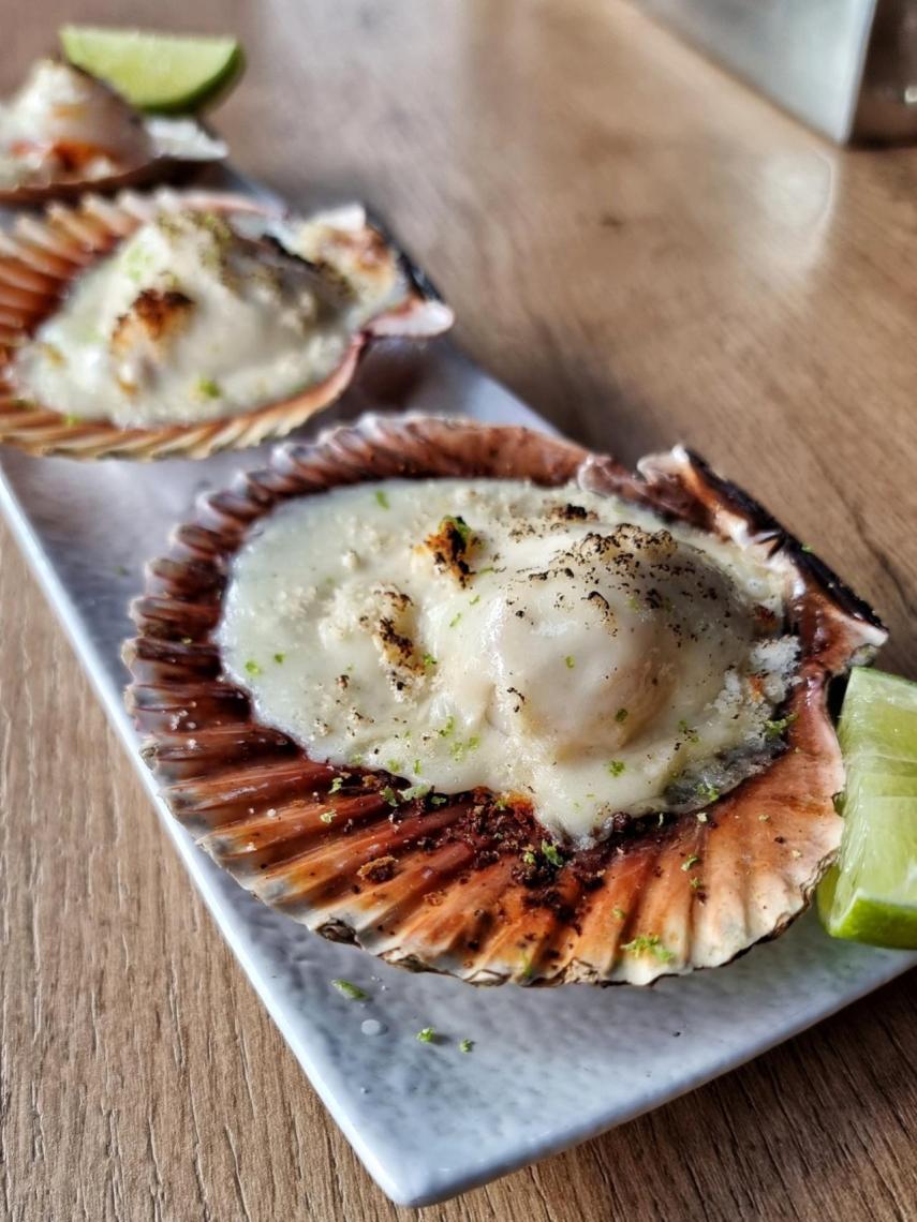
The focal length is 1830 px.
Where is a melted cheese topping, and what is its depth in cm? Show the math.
Location: (513, 646)
Opposite edges: (228, 598), (786, 690)
Apparent size = √((786 − 228)² + (690 − 598)²) = 566 px
Physical size ≈ 7.4 cm
Depth = focal length × physical size ÷ apparent size = 1830 × 7.4 ÷ 566 = 23.9 cm
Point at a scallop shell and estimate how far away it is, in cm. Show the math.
Location: (448, 851)
Opposite edges: (131, 668), (834, 838)
Apparent size = √((834 − 131)² + (838 − 668)²) = 723 px
Physical size ≈ 8.9 cm
Depth = focal length × physical size ÷ apparent size = 1830 × 8.9 ÷ 723 = 22.5 cm
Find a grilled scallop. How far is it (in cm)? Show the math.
Location: (499, 704)
Opposite edges: (138, 630), (841, 765)
Apparent size = √((841 − 138)² + (765 − 630)²) = 716 px
Physical size ≈ 9.2 cm
Depth = focal length × physical size ÷ apparent size = 1830 × 9.2 ÷ 716 = 23.5 cm
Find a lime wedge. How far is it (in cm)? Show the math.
Location: (156, 64)
Opposite edges: (62, 45), (236, 77)
Apparent size = √((236 − 62)² + (77 − 45)²) = 177 px
Physical size ≈ 3.9 cm
Depth = focal length × physical size ÷ apparent size = 1830 × 3.9 ÷ 177 = 40.3 cm
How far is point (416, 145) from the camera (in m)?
0.421
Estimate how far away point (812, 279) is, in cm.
35.7
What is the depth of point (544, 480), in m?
0.272
